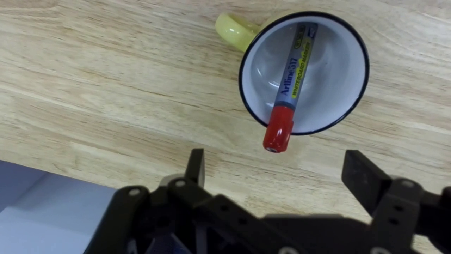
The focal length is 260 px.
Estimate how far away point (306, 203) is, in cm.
37.2
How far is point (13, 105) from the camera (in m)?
0.348
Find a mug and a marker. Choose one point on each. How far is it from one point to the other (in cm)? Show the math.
Mug: pixel (337, 71), depth ≈ 23.3 cm
Marker: pixel (277, 134), depth ≈ 20.0 cm
Offset in the image plane ≈ 8.2 cm
Depth offset = 23.3 - 20.0 = 3.3 cm
Distance = √(offset in the image plane² + depth offset²) = √(8.2² + 3.3²) = 8.8 cm
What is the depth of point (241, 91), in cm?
20.6
